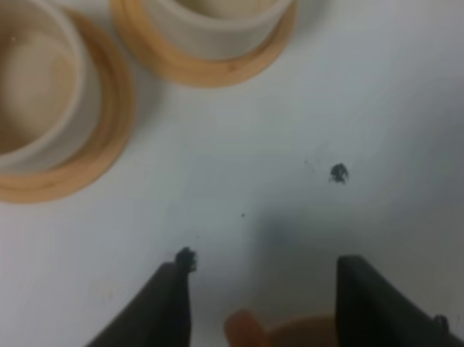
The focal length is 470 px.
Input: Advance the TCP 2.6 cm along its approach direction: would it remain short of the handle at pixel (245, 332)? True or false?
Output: true
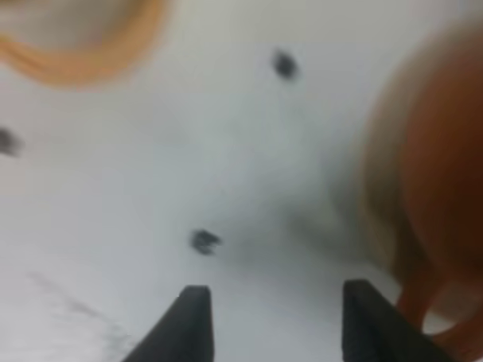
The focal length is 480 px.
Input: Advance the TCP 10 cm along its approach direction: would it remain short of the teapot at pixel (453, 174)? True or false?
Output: false
